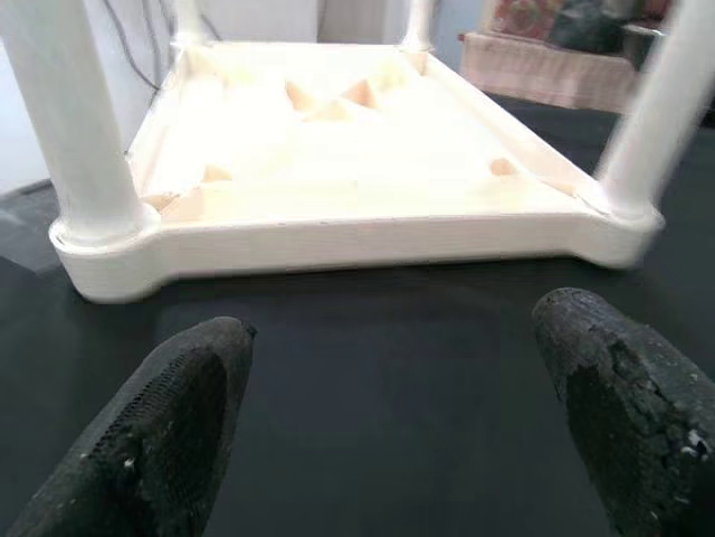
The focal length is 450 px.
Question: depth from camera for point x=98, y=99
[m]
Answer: 0.200 m

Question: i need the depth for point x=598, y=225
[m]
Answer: 0.278 m

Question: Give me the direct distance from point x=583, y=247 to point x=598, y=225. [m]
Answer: 0.018 m

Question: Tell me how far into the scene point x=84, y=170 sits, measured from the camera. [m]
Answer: 0.210 m

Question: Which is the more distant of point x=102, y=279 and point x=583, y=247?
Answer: point x=583, y=247

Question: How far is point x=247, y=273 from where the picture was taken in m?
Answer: 0.259 m

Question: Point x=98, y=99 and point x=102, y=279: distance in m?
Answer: 0.087 m

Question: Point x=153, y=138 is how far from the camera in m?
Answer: 0.334 m

